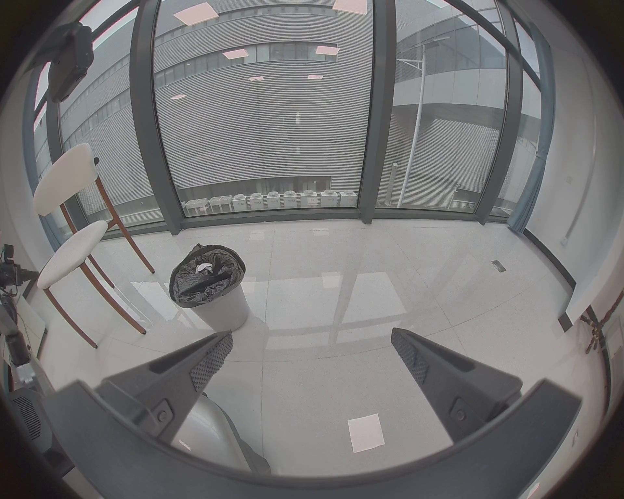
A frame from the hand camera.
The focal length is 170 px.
- Tell me how far into the scene the spot at <235, 118> sits, measured from the camera. Give it in inches.
- 31.7 inches
- Please report the distance between the lens and the spot at <279, 161>. Give it in inches.
- 40.1 inches
- How far into the scene is the spot at <439, 296>, counting from the camera? Give it in inches.
- 26.9 inches
- What depth would a depth sensor at the camera report for the spot at <343, 98>? Give it in inches.
- 31.6 inches
- When you look at this picture and think about how far things are from the camera, which would you say is nearer, the spot at <263, 222> or the spot at <298, 358>?
- the spot at <298, 358>
- How far from the spot at <279, 161> is the spot at <235, 118>? Give it in inches.
- 15.4 inches
- How far into the scene is the spot at <245, 330>, counting from the camera? Give it in inches.
- 22.5 inches
- How far are the spot at <298, 358> and the spot at <263, 222> from each other? Give it in inches.
- 35.7 inches
